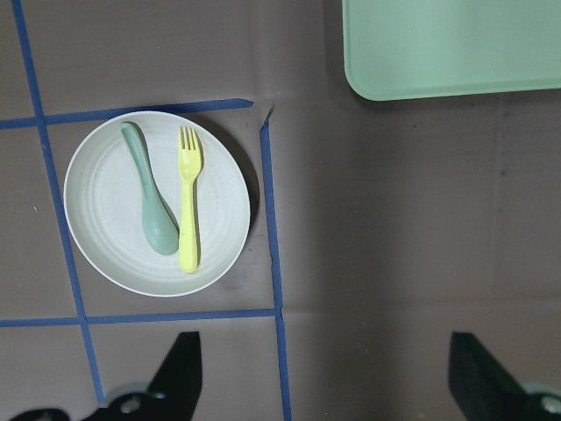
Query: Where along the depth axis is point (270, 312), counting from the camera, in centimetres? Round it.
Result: 48 cm
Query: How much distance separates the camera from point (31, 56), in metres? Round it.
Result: 0.42 m
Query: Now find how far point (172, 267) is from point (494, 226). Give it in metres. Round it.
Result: 0.36 m
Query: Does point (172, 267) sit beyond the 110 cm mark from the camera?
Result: No
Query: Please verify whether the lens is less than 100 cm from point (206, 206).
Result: Yes
